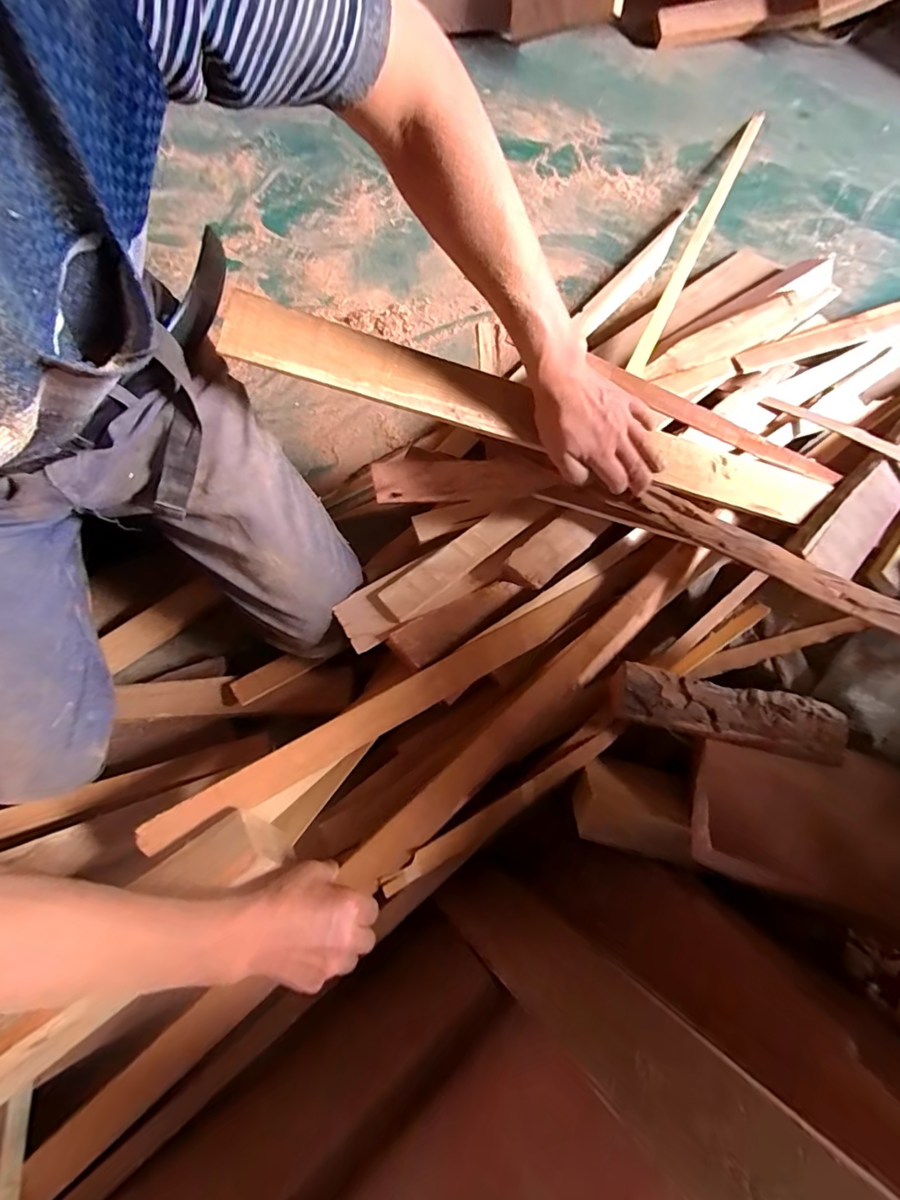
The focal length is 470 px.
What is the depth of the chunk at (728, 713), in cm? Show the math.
Edges: (610, 688), (848, 737)
Physical span ≈ 29.2 cm
Apparent span = sqrt((848 - 610)^2 + (737 - 688)^2) = 243 px
Distance = focal length * physical span / apparent span = 470 * 29.2 / 243 = 56.5 cm
